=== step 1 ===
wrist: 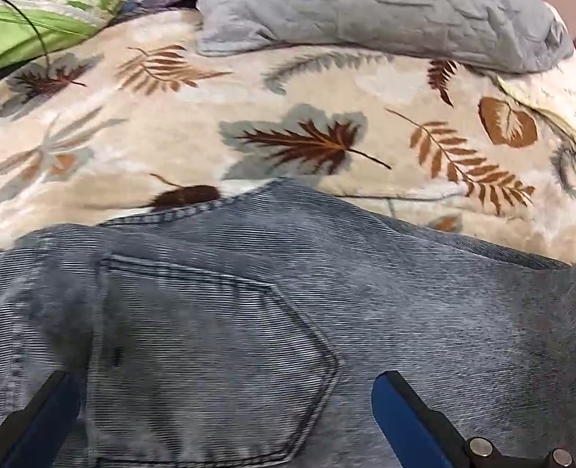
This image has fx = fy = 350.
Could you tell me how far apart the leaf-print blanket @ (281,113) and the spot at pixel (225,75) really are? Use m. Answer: 0.106 m
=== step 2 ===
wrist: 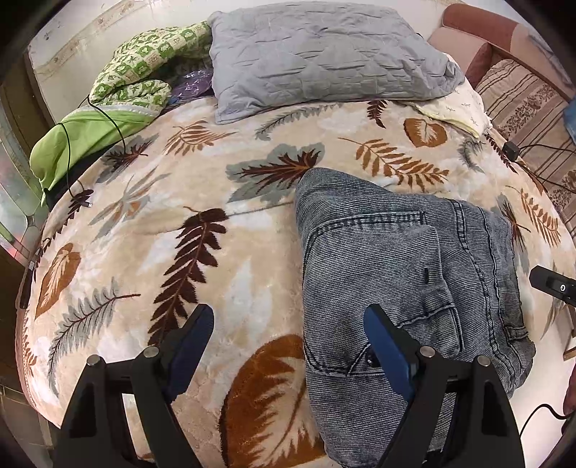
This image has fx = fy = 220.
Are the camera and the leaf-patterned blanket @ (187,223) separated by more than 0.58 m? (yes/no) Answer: no
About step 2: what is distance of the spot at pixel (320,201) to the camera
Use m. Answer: 0.169 m
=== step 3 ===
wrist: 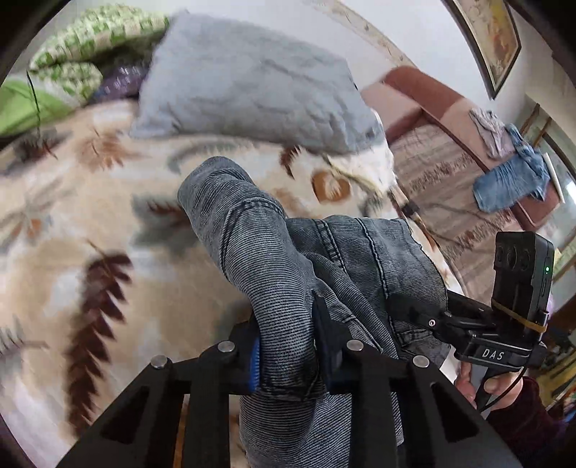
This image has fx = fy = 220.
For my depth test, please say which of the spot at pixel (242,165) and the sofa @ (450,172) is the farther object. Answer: the sofa @ (450,172)
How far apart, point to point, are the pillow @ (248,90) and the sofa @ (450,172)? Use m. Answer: 0.695 m
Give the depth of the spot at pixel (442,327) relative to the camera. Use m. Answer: 0.121 m
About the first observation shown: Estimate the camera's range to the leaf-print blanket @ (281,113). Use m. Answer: 0.340 m
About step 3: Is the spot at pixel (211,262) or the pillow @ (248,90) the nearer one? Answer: the spot at pixel (211,262)
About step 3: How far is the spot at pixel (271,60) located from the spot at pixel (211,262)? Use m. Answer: 0.491 m
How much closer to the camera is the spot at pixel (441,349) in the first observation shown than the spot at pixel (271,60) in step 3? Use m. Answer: 0.207 m
